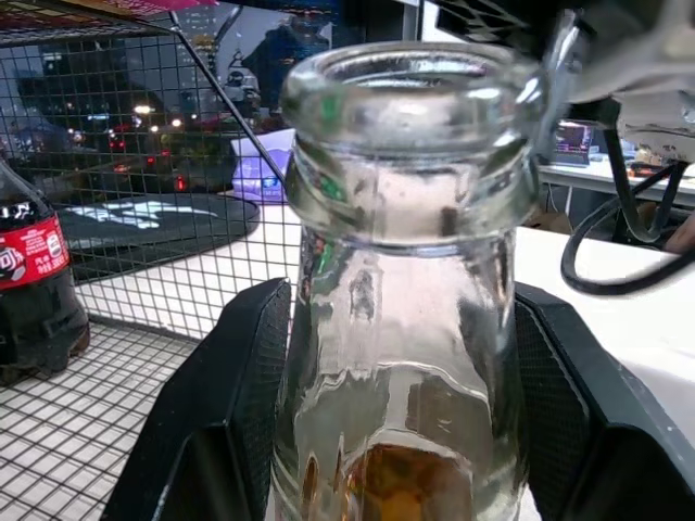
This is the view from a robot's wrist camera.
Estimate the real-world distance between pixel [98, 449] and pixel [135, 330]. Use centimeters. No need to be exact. About 13 centimeters.
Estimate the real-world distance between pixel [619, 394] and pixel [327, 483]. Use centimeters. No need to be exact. About 5 centimeters.
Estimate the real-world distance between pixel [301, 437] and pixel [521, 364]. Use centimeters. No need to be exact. About 4 centimeters.
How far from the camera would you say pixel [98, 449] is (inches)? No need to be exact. About 9 inches.
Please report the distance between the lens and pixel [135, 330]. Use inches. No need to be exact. About 13 inches.
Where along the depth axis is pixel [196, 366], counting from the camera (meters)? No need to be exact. About 0.07 meters.
